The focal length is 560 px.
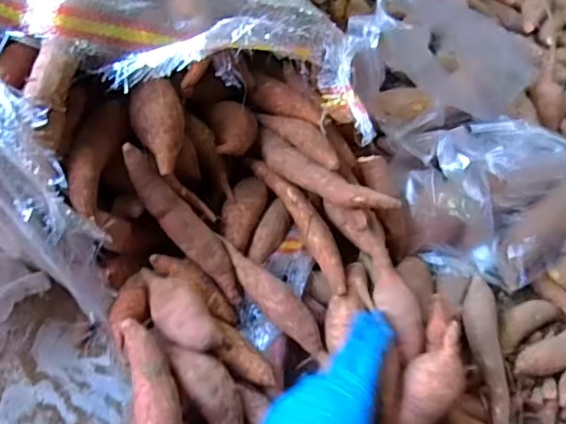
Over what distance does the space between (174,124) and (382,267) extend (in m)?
0.222

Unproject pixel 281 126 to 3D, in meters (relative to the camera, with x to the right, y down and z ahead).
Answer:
(-0.002, -0.083, 0.540)

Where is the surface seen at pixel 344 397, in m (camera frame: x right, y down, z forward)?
(0.042, 0.128, 0.397)

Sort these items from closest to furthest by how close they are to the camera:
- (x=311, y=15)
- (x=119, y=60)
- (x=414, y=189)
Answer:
(x=119, y=60), (x=311, y=15), (x=414, y=189)

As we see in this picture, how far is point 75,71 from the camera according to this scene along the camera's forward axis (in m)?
0.409

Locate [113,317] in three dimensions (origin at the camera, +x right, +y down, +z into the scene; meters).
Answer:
(-0.135, 0.083, 0.448)

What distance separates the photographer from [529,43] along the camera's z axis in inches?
31.16

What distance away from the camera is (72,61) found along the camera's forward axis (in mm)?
407

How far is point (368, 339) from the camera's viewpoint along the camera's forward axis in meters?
0.452

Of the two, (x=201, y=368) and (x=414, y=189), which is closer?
(x=201, y=368)

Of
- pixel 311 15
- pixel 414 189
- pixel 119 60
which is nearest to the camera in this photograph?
pixel 119 60

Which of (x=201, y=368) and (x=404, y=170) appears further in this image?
(x=404, y=170)

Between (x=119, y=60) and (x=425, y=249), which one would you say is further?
(x=425, y=249)

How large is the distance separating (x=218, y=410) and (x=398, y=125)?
332 mm

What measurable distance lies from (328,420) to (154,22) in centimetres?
32.5

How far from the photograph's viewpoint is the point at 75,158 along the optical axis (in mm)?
428

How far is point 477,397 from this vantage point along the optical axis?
1.682ft

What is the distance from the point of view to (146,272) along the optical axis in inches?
18.48

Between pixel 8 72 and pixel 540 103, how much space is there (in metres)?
0.574

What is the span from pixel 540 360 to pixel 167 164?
1.260 feet

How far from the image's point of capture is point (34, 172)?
0.383m

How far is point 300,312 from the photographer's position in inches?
19.14

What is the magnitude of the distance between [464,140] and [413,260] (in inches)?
5.19
